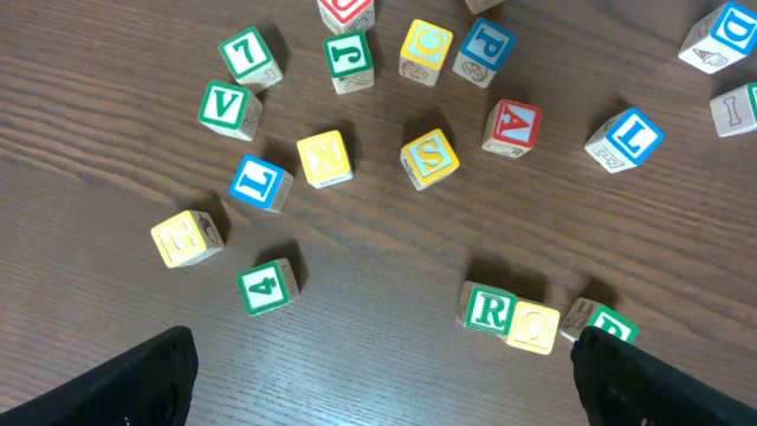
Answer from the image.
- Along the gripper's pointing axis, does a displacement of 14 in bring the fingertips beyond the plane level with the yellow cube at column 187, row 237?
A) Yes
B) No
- A
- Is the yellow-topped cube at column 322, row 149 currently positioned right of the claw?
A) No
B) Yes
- A
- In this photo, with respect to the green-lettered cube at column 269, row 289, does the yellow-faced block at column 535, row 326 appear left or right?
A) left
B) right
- B
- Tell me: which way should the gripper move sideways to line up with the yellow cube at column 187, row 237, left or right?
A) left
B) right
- A
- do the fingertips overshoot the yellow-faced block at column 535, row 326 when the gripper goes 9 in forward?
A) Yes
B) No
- A
